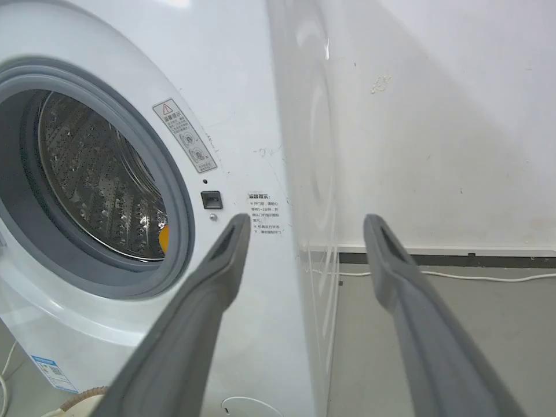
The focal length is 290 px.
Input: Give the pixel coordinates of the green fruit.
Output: There isn't a green fruit in this view.
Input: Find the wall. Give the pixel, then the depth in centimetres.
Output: (480, 115), 63.9 cm
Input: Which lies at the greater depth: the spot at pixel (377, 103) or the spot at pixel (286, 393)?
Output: The spot at pixel (377, 103), it's more distant.
